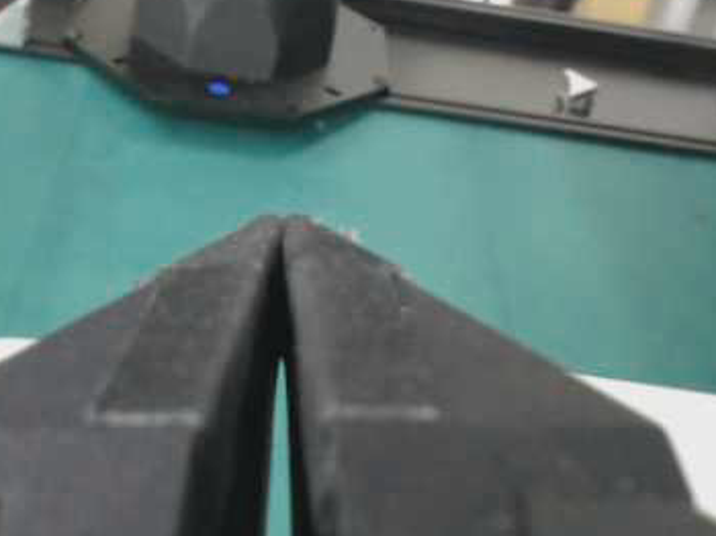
For this image, is the point at 573,148 less than 20 inches away from the camera?
Answer:
Nope.
If I'm looking through this camera, how far away is the point at 152,19? Reply in plain English.
Answer:
The camera is 29.9 inches from the point at 152,19.
Between the point at 420,66 and the point at 109,447, which is further from where the shot was taken? Reply in plain English.
Answer:
The point at 420,66 lies farther out.
From the viewpoint of this shot, is the point at 543,209 under 70 inches away?
Answer:
Yep.
Let me know whether the point at 424,160 is farther from the camera than 20 inches.
Answer:
Yep.
Is the point at 659,207 less than 20 inches away from where the picture was taken?
Answer:
Nope.
Tell me the distance between the point at 424,160 and the point at 152,19. Reply in plain English.
Answer:
approx 7.1 inches
